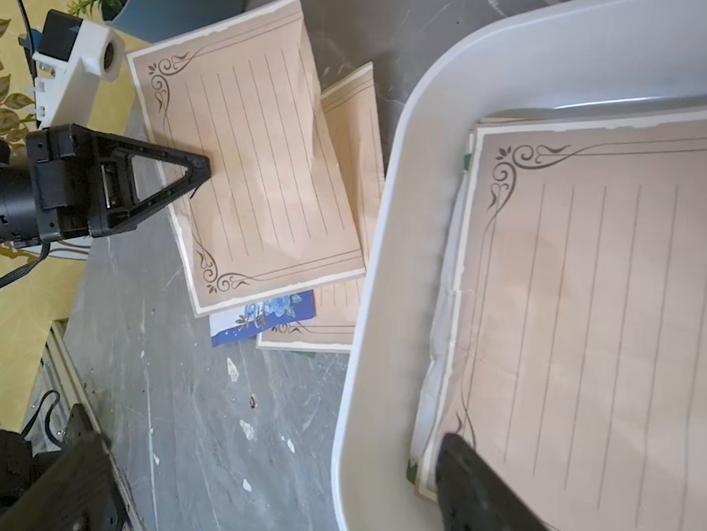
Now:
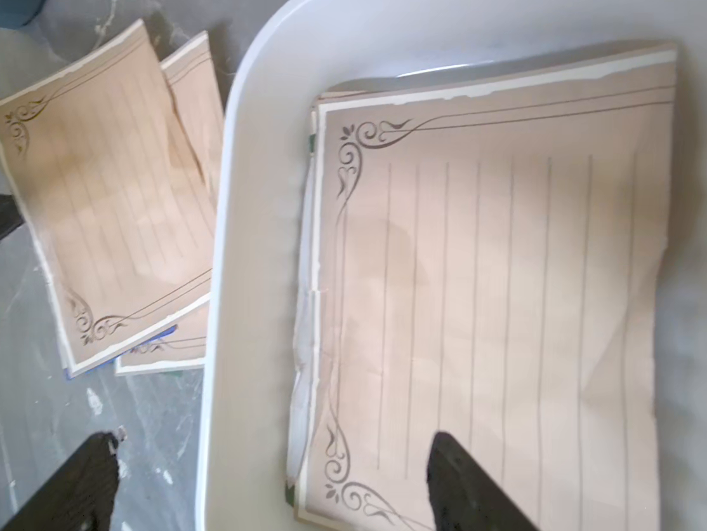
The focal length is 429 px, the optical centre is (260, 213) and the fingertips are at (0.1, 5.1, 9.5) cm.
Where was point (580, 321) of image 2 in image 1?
out of view
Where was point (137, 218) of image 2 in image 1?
[269, 193]
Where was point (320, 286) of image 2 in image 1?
[462, 287]
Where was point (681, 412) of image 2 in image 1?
out of view
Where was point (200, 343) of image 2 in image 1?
[336, 330]
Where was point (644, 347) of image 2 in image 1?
out of view
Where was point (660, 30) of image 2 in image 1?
out of view
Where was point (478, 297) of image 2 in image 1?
[627, 312]
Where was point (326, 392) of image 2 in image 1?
[458, 383]
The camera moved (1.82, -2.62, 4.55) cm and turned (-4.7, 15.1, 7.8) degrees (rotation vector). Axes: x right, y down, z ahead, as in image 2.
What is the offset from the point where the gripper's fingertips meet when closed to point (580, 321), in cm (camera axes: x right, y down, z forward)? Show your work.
Match in image 1: out of view, so can't triangulate
Depth ≈ 15.1 cm
Right of the camera ≈ 11.3 cm
Down from the camera ≈ 3.6 cm
Offset = (right, down, depth) - fingertips = (11.3, 3.6, 15.1) - (0.1, 5.1, 9.5) = (11.2, -1.5, 5.6) cm
Between the fingers? no
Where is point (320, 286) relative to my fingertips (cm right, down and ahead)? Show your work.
Match in image 1: (462, 287)
Lens distortion: small
Corrected for the turn = (462, 287) rotated by (4.7, -15.1, -7.8) degrees = (341, 228)
Shift in y = 228 - 286 = -58 px
Pixels from centre = 228 - 213 = 15 px
Depth = (focal length × move down - pixels from centre × move ahead) / shift = (429 × (-2.62) - 15 × 4.55) / (-58) = (-1123.98 - 68.25) / (-58) = -1192.23 / (-58) = 20.6 cm
Right of the camera ≈ 2.9 cm
Down from the camera ≈ 3.3 cm
Offset = (right, down, depth) - fingertips = (2.9, 3.3, 20.6) - (0.1, 5.1, 9.5) = (2.8, -1.8, 11.1) cm
Between the fingers? no
